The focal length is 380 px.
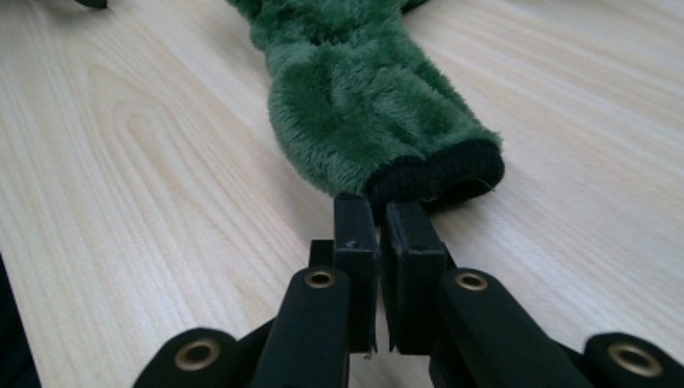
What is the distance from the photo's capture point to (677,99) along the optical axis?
0.426ft

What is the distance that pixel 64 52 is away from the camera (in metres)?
0.207

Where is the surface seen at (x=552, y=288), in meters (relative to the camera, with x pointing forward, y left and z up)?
(0.108, -0.060, -0.027)

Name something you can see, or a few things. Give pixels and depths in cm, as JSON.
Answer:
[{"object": "dark ribbed cuff", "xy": [440, 175], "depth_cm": 9.4}]

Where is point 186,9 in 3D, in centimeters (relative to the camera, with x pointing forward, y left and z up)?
(20.5, 8.6, 10.3)

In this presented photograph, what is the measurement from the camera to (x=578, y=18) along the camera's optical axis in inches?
6.09

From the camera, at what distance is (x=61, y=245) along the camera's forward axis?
14.4 centimetres

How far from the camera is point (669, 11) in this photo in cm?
14.8

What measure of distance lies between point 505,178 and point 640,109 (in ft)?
0.178

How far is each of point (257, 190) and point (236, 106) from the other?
0.046 meters

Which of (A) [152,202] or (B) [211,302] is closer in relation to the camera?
(B) [211,302]

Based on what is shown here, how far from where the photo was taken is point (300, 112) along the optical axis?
0.107 meters

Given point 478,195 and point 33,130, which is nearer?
point 478,195

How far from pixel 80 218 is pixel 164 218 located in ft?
0.128

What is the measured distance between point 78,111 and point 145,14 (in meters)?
0.071

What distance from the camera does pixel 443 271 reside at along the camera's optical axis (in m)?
0.072

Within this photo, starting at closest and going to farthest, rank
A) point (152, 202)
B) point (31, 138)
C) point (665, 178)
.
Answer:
point (665, 178), point (152, 202), point (31, 138)

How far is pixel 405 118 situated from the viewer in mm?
102
